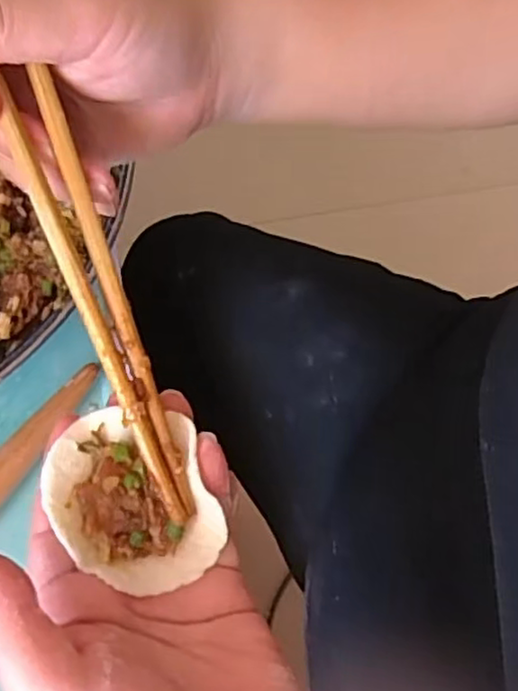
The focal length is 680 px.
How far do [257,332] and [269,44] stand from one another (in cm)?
23.5

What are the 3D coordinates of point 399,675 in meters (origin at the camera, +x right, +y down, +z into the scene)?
(0.056, 0.136, 0.286)

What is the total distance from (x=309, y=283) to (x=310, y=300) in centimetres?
1.8

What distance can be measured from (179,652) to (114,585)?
2.9 centimetres

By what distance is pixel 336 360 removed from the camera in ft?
1.442

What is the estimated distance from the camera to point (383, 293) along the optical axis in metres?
0.472

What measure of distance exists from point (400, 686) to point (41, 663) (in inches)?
6.77

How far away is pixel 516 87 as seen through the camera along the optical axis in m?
0.316

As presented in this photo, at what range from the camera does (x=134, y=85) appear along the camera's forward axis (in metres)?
0.229

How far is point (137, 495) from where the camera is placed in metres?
0.216

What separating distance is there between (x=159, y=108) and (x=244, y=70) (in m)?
0.037

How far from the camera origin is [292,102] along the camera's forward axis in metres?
0.281

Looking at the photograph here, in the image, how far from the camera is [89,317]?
215 mm

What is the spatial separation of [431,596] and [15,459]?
22.0 cm

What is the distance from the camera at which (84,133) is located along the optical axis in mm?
261

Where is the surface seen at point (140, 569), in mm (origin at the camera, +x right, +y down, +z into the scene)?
(-40, 73, 218)

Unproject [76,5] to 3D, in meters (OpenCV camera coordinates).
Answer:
(-0.059, -0.108, 0.211)

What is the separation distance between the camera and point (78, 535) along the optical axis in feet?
0.711
